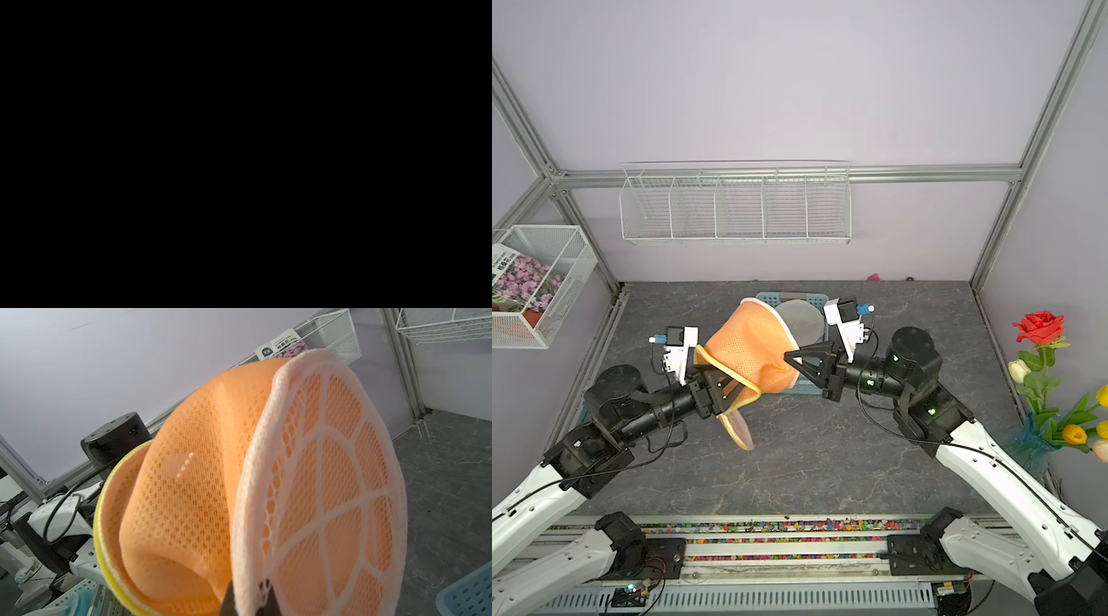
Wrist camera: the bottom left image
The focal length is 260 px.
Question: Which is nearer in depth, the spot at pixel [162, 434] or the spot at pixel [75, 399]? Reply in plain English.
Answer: In the depth comparison of the spot at pixel [162, 434] and the spot at pixel [75, 399], the closer one is the spot at pixel [162, 434].

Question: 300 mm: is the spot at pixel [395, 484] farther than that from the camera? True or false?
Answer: false

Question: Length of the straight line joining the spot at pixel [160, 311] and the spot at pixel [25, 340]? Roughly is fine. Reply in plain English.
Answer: In the real scene, the spot at pixel [160, 311] and the spot at pixel [25, 340] are separated by 299 mm, point to point.

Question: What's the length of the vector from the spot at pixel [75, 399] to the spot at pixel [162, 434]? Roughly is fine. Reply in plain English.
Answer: The 3D distance between the spot at pixel [75, 399] and the spot at pixel [162, 434] comes to 653 mm.

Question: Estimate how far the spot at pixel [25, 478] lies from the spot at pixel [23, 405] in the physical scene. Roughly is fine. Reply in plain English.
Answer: The real-world distance between the spot at pixel [23, 405] and the spot at pixel [25, 478] is approximately 161 mm.

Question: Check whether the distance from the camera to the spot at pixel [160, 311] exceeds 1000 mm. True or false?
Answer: false

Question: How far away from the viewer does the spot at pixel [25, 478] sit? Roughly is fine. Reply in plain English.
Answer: The depth of the spot at pixel [25, 478] is 629 mm.

